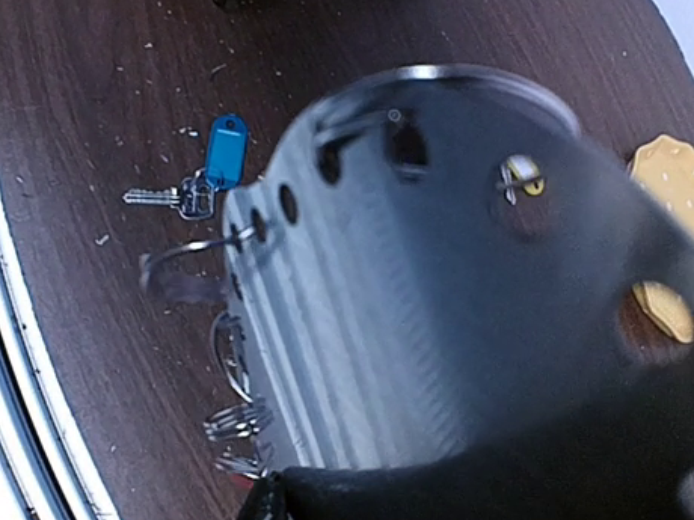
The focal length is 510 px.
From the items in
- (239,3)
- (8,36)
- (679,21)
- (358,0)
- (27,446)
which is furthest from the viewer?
(679,21)

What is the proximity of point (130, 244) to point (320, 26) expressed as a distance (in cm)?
19.9

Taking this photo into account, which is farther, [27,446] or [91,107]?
[91,107]

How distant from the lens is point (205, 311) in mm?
280

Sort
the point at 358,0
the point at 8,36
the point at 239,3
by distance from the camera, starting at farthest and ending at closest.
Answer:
1. the point at 358,0
2. the point at 239,3
3. the point at 8,36

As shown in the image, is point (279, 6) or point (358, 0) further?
point (358, 0)

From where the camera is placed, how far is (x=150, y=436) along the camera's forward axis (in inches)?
10.17

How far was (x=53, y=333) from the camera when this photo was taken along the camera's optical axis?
0.250 m

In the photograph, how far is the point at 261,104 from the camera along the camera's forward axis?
1.024 feet

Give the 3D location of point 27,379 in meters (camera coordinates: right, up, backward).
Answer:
(-0.175, -0.069, -0.241)

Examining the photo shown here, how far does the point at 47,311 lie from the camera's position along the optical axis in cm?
25.1

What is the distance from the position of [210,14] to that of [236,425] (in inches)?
10.39

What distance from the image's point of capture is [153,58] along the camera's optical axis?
29.3 centimetres

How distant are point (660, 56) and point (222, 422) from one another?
22.61 inches

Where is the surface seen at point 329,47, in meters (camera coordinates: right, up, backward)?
(-0.011, 0.147, -0.335)

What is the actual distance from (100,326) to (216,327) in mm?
66

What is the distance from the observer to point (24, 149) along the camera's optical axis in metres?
0.258

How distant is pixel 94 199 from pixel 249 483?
0.608 ft

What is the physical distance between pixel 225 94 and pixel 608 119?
0.341 metres

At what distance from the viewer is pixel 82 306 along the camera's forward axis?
0.258m

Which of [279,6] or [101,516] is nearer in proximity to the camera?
[101,516]

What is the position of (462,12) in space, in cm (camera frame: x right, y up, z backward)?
(9.8, 20.3, -38.3)

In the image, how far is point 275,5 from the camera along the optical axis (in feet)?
1.074
